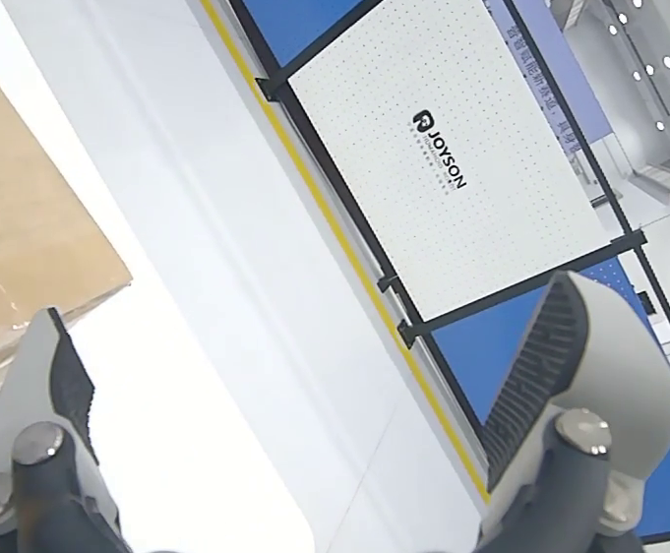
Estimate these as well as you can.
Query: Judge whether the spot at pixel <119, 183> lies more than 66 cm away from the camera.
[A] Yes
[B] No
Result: [A]
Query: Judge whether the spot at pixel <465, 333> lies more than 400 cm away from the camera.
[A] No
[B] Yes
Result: [A]
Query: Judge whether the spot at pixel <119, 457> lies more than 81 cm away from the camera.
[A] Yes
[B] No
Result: [B]
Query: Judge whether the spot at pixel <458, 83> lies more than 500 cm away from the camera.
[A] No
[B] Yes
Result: [A]
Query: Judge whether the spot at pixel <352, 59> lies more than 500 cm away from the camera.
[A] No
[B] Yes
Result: [A]
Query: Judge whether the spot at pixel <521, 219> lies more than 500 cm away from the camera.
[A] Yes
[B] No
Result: [B]
